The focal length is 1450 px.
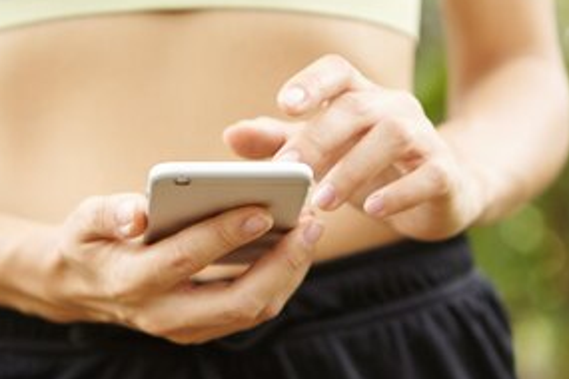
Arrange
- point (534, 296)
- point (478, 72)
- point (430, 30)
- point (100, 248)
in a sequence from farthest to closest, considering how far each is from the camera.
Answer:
point (534, 296) > point (430, 30) > point (478, 72) > point (100, 248)

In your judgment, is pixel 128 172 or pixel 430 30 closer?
pixel 128 172

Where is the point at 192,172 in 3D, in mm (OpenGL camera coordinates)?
(-51, 9, -799)

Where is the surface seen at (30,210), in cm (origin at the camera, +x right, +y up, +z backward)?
(-19, -2, -109)

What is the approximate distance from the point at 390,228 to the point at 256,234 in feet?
0.90

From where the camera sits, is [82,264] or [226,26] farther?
[226,26]

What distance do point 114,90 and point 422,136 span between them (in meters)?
0.26

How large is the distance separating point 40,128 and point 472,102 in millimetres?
380

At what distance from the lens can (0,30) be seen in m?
1.10

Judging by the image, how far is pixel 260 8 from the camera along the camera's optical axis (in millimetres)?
1091

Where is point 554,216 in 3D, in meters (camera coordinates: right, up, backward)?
(0.96, -0.10, -5.24)

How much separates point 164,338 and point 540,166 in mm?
368

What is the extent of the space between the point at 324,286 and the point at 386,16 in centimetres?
23

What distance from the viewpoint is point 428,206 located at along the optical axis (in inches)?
39.6

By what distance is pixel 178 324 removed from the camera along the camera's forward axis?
2.96 feet

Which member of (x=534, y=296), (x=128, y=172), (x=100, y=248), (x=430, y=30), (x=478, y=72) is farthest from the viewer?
(x=534, y=296)

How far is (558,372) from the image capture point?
571cm

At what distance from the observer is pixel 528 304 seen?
211 inches

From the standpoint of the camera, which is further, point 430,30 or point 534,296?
point 534,296

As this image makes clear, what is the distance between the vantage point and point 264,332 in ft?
3.46

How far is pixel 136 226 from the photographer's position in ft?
2.84

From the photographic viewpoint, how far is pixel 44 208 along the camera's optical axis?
3.57ft

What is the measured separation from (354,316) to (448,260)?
0.37 feet
